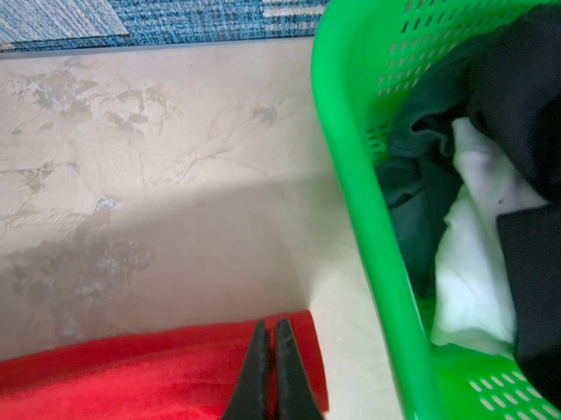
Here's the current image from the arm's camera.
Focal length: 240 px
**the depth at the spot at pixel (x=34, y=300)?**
~0.194 metres

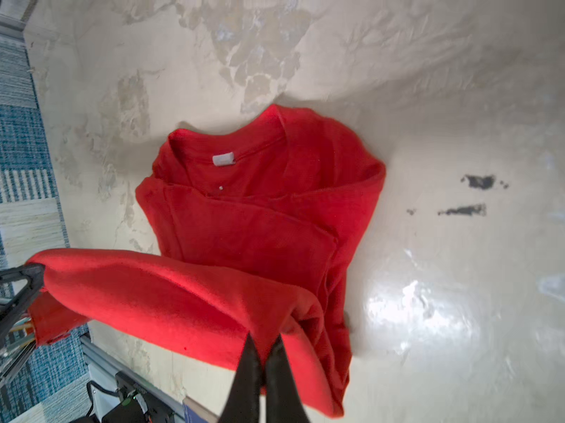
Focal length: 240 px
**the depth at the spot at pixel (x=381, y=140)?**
~0.176 metres

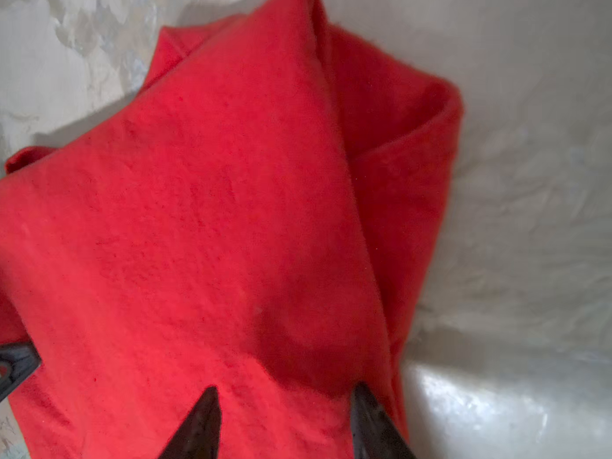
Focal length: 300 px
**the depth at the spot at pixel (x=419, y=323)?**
~0.104 metres

